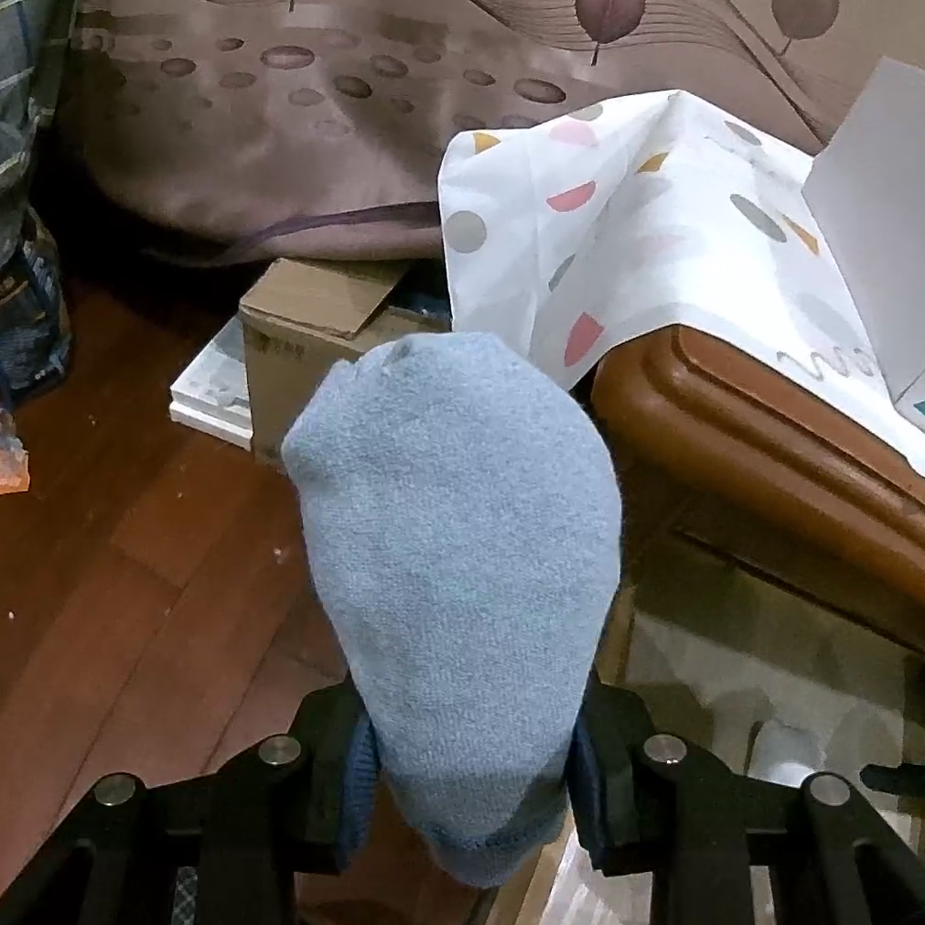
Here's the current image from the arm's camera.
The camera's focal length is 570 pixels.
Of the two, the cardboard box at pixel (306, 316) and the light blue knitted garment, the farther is the cardboard box.
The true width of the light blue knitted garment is 4.8 centimeters.
